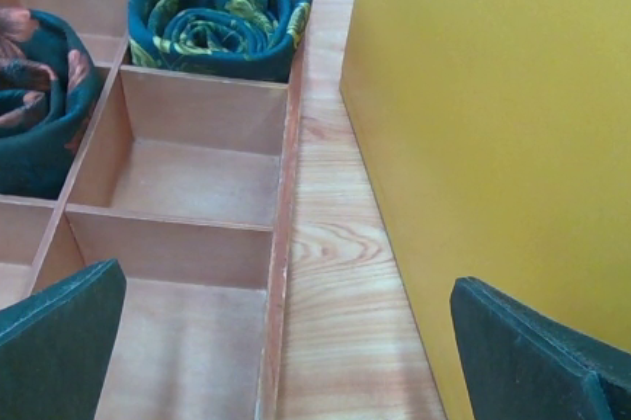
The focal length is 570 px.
Euclidean distance to the brown divided tray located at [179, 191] from fingertips (meters): 0.149
